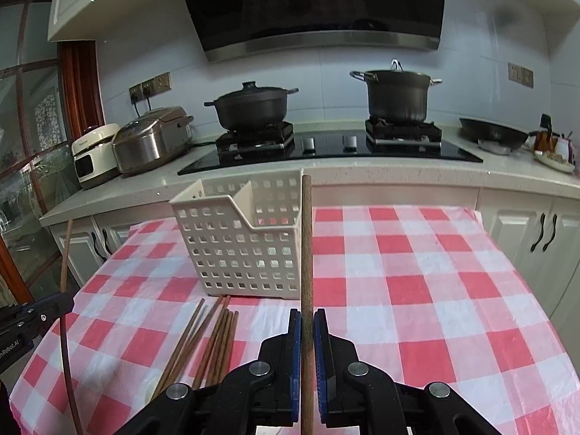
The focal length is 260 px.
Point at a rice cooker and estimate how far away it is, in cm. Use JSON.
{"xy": [95, 164], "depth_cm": 75.8}
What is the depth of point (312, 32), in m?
0.683
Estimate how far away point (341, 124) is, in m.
0.954
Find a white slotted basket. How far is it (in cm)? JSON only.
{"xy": [239, 225], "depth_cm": 27.8}
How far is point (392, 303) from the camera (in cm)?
30.9
